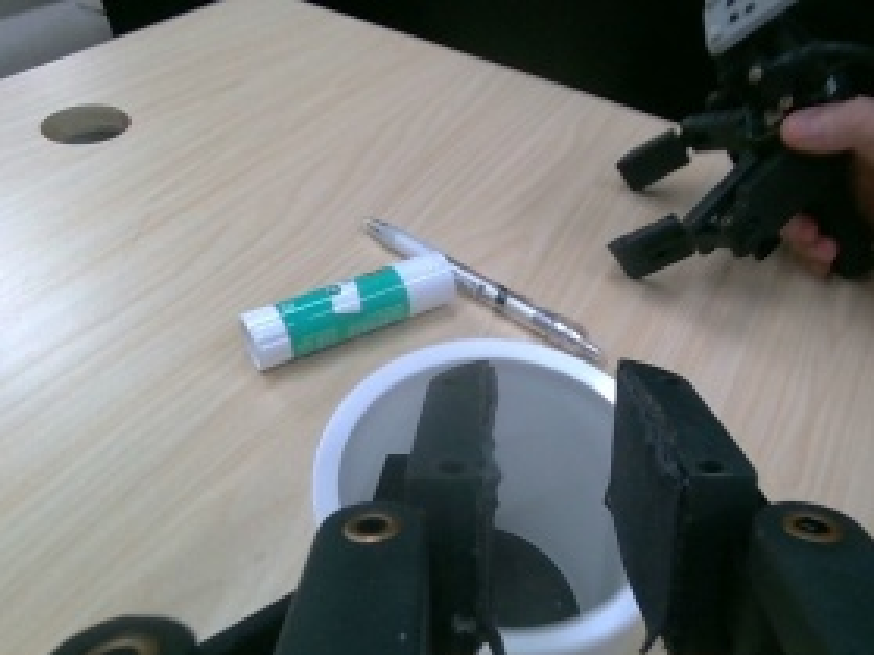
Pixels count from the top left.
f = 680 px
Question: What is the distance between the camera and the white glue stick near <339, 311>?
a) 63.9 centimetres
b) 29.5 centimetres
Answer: b)

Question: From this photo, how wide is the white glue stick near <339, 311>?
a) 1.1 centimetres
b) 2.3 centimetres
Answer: b)

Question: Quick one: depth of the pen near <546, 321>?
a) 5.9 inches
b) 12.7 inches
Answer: b)

